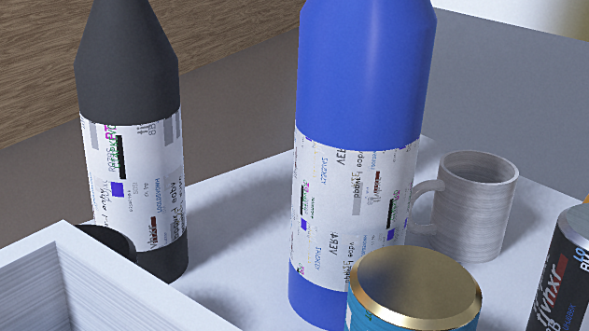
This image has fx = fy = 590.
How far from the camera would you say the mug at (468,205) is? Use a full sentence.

The mug at (468,205) appears at a camera distance of 514 mm.

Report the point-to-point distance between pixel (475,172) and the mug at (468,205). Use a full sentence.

The distance of pixel (475,172) from the mug at (468,205) is about 64 mm.

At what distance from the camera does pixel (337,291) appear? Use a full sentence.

Looking through the camera, pixel (337,291) is about 436 mm away.

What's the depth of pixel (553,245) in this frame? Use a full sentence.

The distance from the camera to pixel (553,245) is 389 mm.

